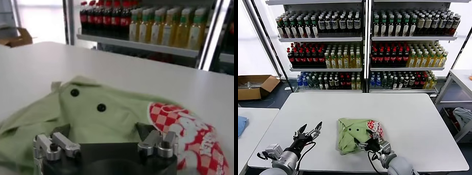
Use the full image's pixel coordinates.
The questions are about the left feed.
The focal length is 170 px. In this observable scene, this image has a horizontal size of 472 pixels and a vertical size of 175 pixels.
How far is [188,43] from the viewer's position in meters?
1.001

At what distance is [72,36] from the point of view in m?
2.221

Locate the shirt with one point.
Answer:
(103, 118)

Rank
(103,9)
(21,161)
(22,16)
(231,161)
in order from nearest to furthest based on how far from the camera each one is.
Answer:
(21,161)
(231,161)
(103,9)
(22,16)

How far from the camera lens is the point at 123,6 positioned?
1.152 metres

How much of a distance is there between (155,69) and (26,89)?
0.356 meters

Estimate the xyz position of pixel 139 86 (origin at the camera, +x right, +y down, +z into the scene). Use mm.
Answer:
(52, -2, 415)

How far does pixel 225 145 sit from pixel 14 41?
9.150 feet

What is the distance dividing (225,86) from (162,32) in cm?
70.0

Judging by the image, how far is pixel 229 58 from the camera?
2.980ft

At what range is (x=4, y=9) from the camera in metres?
2.644

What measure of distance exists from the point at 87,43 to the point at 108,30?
98.9 centimetres

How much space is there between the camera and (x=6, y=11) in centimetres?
265.0

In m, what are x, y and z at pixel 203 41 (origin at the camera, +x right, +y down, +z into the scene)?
(0.418, -0.225, 0.876)

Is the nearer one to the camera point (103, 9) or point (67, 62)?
point (67, 62)

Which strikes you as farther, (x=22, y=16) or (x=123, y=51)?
(x=22, y=16)

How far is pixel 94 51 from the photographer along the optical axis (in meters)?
0.656

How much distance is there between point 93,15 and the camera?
1229mm
